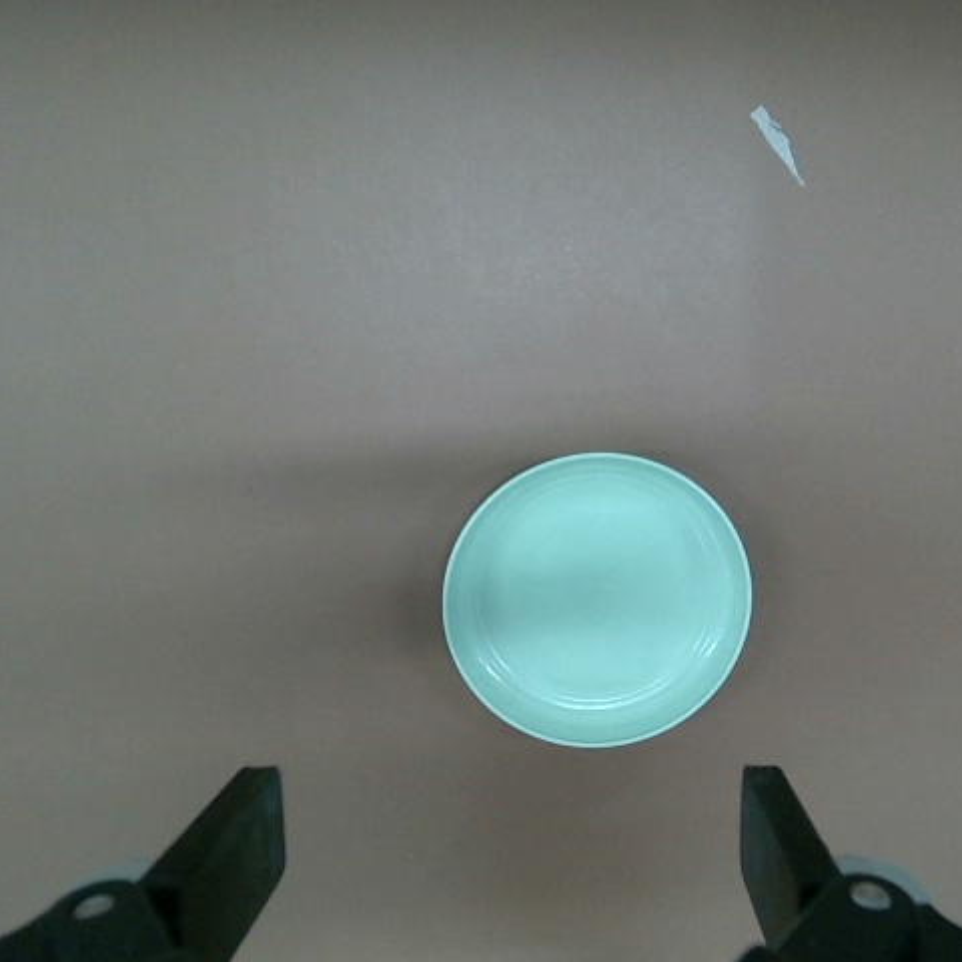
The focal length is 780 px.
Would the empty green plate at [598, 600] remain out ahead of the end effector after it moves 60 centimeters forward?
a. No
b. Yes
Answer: a
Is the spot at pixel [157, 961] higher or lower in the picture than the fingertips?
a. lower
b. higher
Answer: a
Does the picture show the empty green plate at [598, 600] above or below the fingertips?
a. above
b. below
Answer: a
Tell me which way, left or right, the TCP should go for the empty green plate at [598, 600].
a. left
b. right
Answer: b
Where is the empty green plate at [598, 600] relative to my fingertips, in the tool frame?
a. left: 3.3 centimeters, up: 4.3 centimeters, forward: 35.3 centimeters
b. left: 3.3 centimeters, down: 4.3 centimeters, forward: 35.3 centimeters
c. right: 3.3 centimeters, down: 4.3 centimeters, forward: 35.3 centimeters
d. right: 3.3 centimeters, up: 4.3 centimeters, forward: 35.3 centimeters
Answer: c
